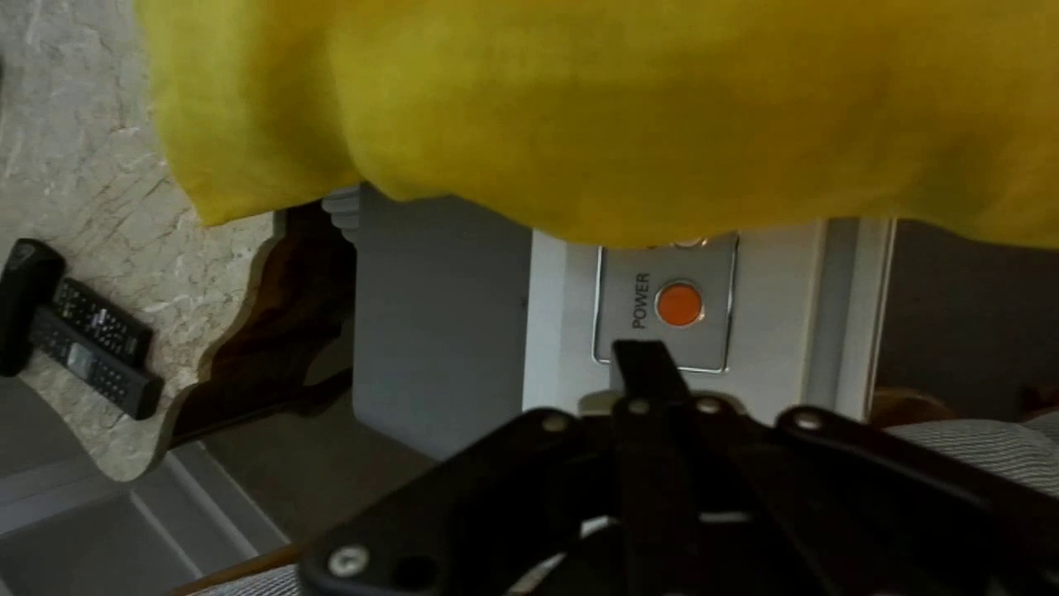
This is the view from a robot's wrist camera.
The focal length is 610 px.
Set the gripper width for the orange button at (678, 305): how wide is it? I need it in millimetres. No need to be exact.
16 mm
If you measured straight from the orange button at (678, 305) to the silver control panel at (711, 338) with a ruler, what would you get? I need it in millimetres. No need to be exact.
17 mm
